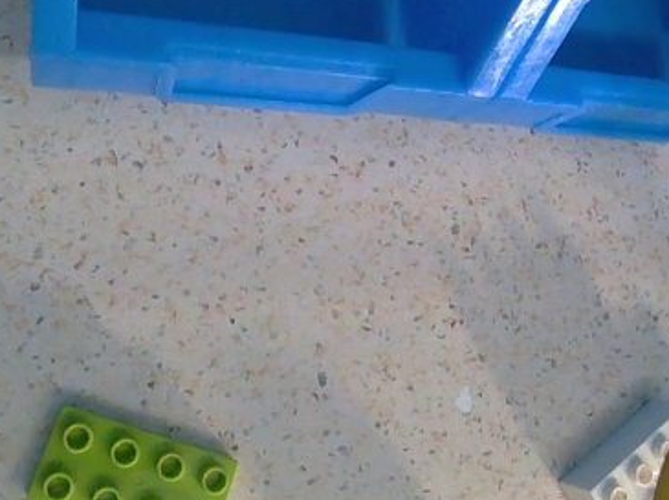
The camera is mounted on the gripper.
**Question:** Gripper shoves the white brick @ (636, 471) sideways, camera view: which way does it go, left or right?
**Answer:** Right.

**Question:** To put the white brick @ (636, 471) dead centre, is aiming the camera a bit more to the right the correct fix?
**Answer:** Yes.

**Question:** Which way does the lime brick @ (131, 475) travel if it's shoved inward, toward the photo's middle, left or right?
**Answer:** Right.

